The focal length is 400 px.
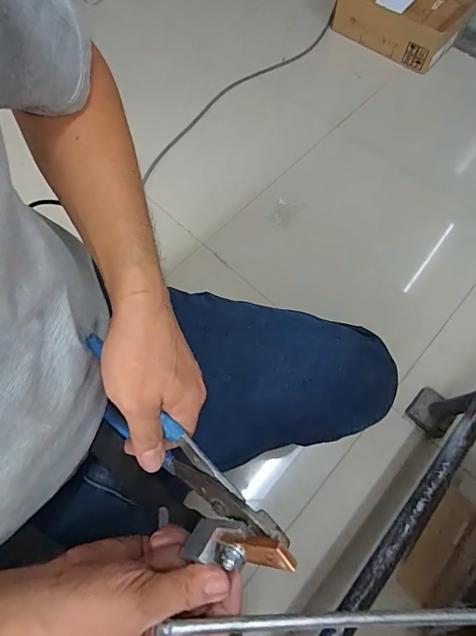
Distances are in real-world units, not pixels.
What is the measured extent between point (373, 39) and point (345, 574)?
58.29 inches

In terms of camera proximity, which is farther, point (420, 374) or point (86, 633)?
point (420, 374)

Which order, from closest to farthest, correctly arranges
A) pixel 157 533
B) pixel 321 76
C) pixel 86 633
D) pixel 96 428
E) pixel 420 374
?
pixel 86 633, pixel 157 533, pixel 96 428, pixel 420 374, pixel 321 76

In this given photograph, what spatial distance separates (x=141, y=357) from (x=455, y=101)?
4.658ft

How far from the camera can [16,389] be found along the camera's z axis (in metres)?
0.26

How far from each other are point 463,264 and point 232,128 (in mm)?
977

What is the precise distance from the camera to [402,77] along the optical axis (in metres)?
1.26

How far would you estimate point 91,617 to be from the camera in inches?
10.55

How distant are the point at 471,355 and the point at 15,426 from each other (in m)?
0.94

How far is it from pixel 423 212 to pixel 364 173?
0.766 feet

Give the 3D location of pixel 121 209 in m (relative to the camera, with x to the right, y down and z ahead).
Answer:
(-0.084, -0.079, 0.281)

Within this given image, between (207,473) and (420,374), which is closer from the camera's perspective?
(207,473)

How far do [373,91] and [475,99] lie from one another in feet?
1.05

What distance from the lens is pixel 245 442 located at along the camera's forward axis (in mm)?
447

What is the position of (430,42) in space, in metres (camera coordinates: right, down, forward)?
(0.596, -0.853, 1.150)

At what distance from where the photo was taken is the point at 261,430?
447mm

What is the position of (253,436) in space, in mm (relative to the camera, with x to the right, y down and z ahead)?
(17, 123, 447)

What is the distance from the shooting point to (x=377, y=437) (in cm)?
94.1

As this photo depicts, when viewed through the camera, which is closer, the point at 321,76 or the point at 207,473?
the point at 207,473

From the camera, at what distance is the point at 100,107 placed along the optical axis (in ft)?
0.95

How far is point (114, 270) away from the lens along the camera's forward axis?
0.907 feet

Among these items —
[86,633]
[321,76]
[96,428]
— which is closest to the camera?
[86,633]

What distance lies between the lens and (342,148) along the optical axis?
120.3 centimetres
